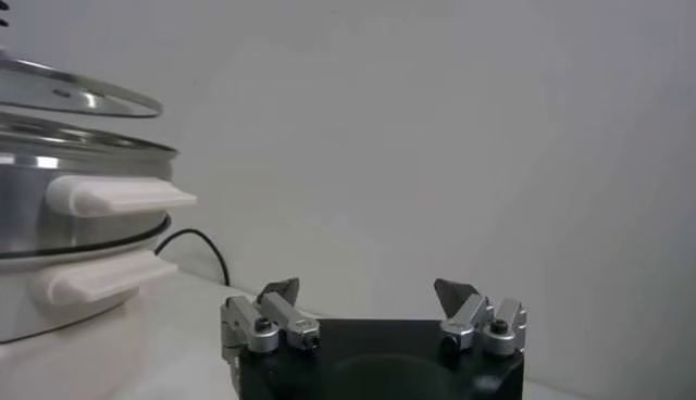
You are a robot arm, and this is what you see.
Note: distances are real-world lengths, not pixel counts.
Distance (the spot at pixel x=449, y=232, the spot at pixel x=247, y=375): 42.0 centimetres
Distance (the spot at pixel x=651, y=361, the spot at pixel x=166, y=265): 57.3 centimetres
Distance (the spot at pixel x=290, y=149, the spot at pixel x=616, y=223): 46.0 centimetres
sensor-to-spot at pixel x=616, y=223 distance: 45.0 centimetres
